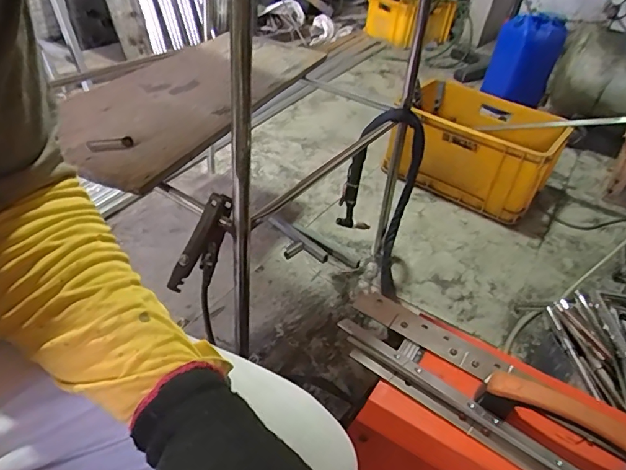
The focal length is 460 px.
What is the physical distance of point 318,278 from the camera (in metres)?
1.224

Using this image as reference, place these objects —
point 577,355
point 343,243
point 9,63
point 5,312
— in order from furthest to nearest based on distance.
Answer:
1. point 343,243
2. point 577,355
3. point 5,312
4. point 9,63

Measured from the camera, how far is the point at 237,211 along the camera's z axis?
0.649m

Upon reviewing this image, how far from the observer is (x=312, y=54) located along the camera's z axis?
1264mm

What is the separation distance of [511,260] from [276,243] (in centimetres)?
70.9

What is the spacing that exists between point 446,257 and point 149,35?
1.865 meters

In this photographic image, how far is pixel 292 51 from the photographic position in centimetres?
124.4

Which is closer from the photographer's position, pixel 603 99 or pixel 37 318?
pixel 37 318

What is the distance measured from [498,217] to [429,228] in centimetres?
26.6

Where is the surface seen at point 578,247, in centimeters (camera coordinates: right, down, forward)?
(85.2, 4.1, 149.1)

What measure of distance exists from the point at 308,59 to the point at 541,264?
90.4cm

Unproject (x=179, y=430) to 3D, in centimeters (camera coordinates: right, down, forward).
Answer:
(-7.0, 10.2, 24.2)

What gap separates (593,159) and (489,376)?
5.800ft

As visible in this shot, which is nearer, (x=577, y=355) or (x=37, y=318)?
(x=37, y=318)

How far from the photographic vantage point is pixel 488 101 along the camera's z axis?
5.755 ft

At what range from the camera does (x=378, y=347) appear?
59.1 cm

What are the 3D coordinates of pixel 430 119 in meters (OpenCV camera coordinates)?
(0.396, -0.390, 1.568)

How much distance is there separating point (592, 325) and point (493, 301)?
370 millimetres

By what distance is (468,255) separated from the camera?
1.408 metres

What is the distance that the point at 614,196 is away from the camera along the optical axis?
5.410 feet

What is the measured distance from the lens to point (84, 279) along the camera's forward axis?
297 mm

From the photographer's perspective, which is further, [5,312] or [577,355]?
[577,355]

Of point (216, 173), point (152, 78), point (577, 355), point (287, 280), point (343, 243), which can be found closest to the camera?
point (577, 355)
